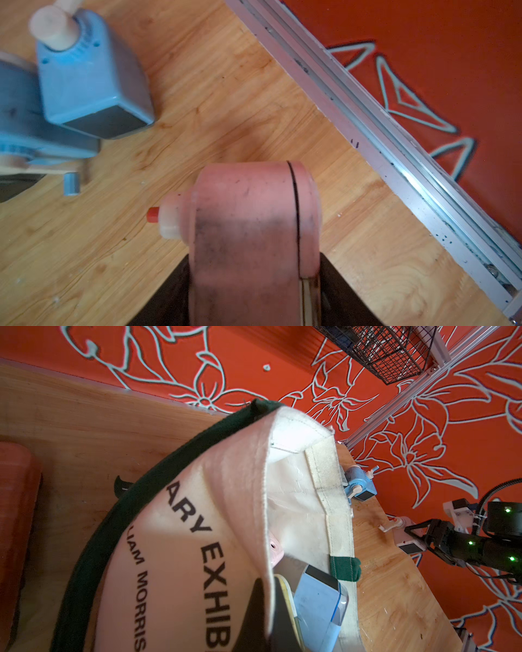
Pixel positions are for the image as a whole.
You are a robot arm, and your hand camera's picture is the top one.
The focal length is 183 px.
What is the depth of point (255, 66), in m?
0.20
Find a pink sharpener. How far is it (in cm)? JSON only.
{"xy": [248, 214], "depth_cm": 7.1}
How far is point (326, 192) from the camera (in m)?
0.18
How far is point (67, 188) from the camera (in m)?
0.17
